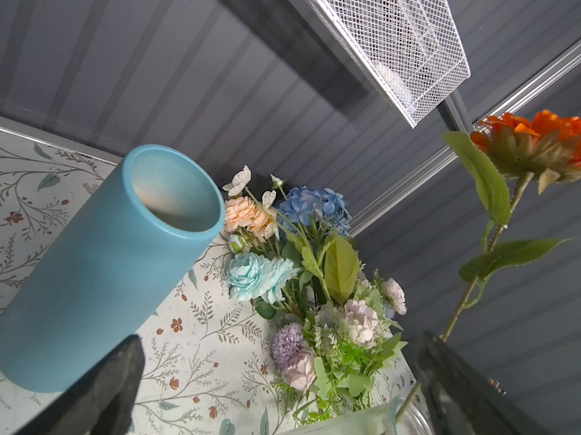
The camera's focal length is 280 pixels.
Q: If you index the photo as a matrix with rows counted from the top, does the red-orange daisy sit in an earlier row than the blue ceramic vase?
A: Yes.
Q: If the arm picks up objects in order from the right of the image to the left, which does it grab first, the red-orange daisy or the blue ceramic vase?
A: The red-orange daisy.
Q: Relative to the red-orange daisy, is steering to the right a move away from or toward it?
A: Toward.
Q: Is more or less of the blue ceramic vase found on the photo's right half than on its left half?
A: Less.
